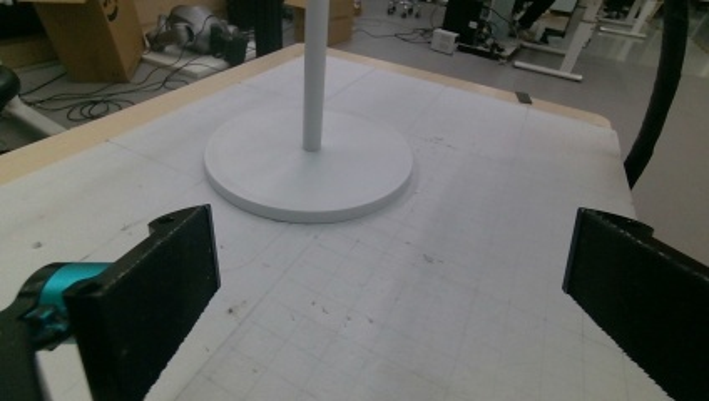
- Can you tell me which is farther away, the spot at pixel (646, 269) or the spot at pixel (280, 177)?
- That would be the spot at pixel (280, 177).
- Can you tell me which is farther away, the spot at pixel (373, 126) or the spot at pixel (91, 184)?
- That would be the spot at pixel (373, 126).
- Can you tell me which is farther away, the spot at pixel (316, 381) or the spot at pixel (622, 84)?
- That would be the spot at pixel (622, 84).
